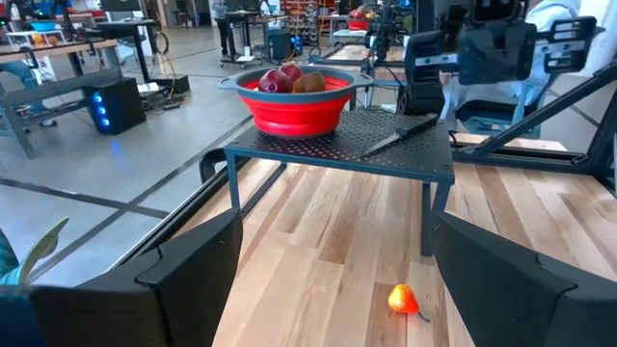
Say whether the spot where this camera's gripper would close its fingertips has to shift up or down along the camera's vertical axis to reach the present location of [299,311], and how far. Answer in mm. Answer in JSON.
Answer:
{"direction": "down", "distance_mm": 142}

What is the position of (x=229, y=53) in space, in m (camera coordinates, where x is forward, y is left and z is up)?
(5.412, 1.403, 2.134)

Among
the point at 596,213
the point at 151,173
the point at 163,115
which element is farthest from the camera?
the point at 163,115

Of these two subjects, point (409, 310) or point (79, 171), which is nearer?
point (409, 310)

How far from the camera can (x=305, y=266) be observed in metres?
0.435

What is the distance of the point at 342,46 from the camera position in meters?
2.240

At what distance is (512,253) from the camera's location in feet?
0.238

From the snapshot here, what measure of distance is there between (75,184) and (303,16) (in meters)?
4.189

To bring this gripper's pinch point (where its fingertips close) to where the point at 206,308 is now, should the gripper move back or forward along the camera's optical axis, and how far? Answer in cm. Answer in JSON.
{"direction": "back", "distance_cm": 3.2}

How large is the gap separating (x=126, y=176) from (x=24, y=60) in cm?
139.7

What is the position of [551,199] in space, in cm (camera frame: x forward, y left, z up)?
(56.6, -44.2, -4.2)

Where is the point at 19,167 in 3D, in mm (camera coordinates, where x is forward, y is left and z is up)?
(2518, 2370, 73)

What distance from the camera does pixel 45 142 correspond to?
2.924 meters

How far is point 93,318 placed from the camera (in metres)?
0.043

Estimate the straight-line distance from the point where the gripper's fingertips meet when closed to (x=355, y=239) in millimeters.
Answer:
384

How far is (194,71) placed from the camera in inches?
200.93

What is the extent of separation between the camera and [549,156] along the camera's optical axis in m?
0.683

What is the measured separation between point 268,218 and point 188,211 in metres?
0.138

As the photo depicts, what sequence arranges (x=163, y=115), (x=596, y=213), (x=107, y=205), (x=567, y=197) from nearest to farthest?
(x=596, y=213), (x=567, y=197), (x=107, y=205), (x=163, y=115)

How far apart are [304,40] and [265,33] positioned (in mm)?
662

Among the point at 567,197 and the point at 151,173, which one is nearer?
the point at 567,197

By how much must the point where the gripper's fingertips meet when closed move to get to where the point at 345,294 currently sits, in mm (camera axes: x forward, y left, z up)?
(283, -34, -130)

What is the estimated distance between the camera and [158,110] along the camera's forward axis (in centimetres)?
372.8

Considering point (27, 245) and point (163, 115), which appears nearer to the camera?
point (27, 245)

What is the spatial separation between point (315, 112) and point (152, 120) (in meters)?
3.480

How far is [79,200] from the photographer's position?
2082 mm

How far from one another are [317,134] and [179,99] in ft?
13.455
